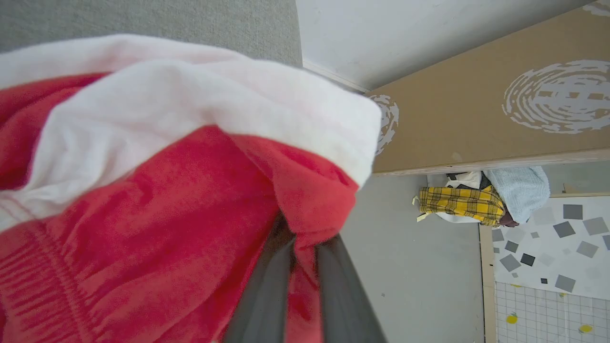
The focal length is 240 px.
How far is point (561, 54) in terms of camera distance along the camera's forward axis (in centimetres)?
45.8

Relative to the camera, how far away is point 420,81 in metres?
0.69

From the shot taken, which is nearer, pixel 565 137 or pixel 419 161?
pixel 565 137

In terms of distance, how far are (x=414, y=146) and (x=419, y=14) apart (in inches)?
12.73

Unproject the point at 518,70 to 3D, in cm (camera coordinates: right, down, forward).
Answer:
(51.1, -24.1, 53.8)

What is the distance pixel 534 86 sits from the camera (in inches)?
18.94

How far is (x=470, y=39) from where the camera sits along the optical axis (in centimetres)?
64.8

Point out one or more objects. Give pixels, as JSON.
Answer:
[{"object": "red shorts", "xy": [157, 200]}]

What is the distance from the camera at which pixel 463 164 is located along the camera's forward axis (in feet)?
2.01

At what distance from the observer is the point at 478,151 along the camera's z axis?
0.57 metres

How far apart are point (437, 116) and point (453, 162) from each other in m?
0.14

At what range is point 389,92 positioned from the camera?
759 mm

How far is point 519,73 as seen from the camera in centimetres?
53.5

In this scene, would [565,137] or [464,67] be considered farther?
[464,67]

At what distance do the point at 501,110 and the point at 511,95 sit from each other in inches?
1.98

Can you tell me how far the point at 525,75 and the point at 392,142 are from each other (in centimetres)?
33.3

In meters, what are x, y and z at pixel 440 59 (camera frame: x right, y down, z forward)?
(0.424, -0.349, 0.720)

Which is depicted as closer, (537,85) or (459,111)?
(537,85)
